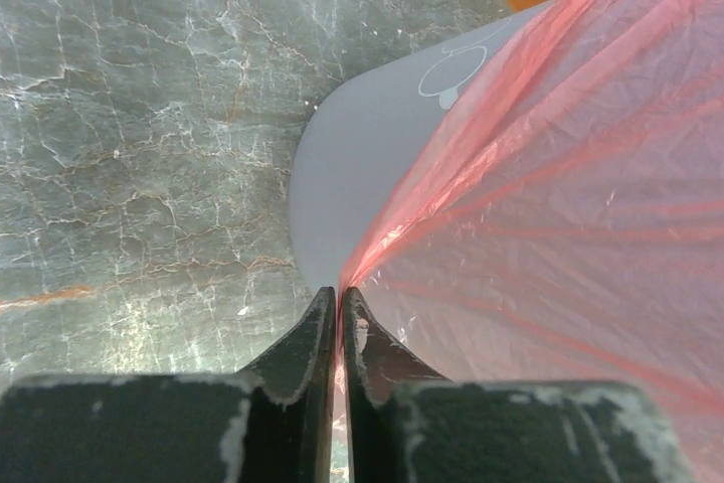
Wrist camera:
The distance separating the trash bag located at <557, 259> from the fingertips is 0.143 m.
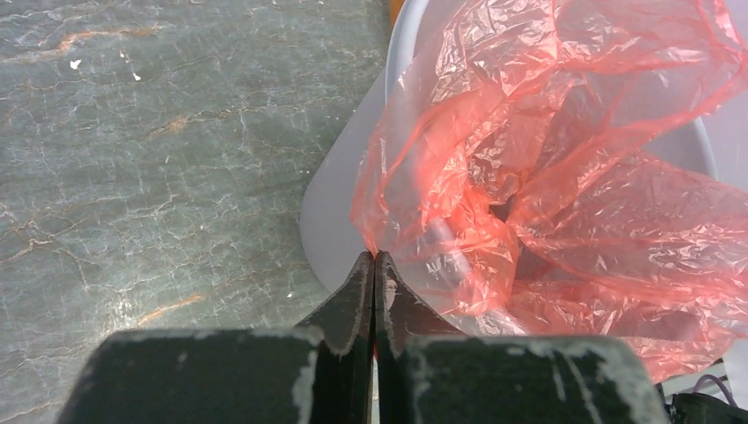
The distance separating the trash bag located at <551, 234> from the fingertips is 0.134 m.
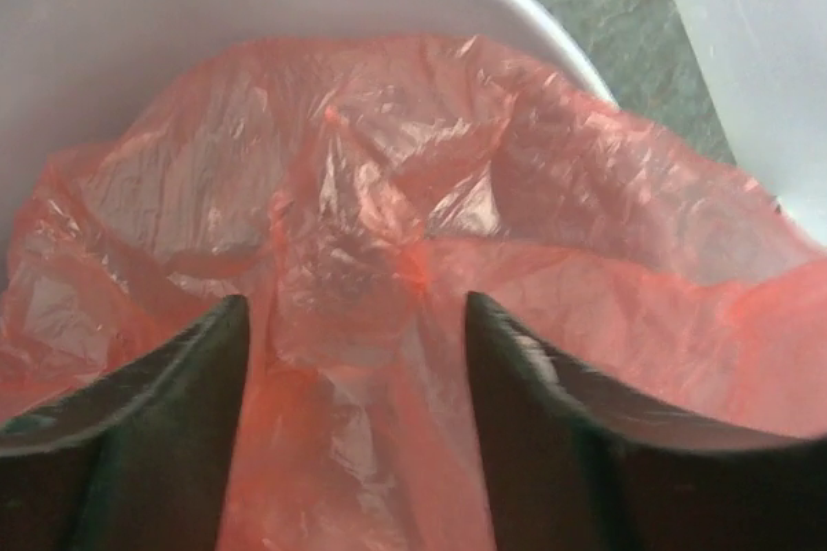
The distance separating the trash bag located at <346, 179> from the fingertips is 0.033 m.
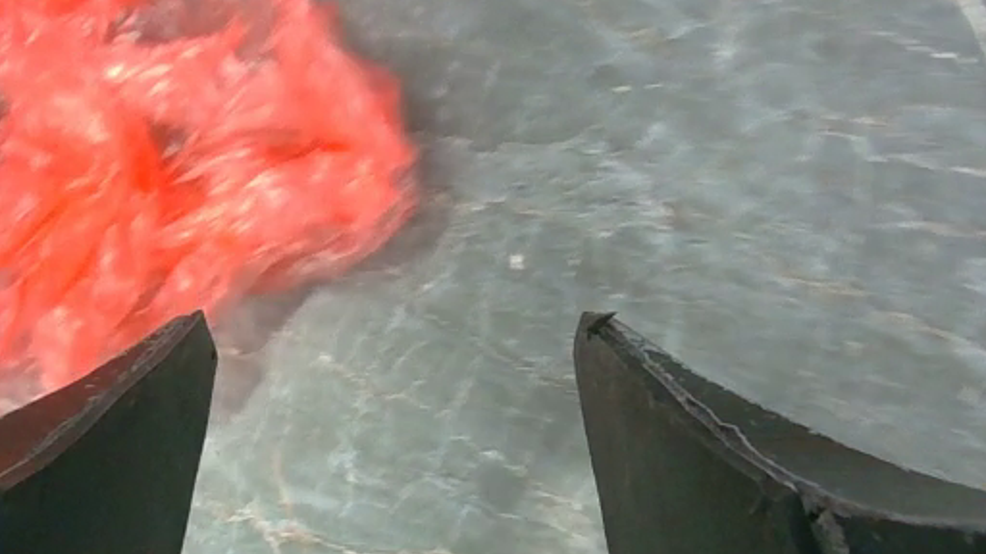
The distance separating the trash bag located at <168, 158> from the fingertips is 0.155 m.
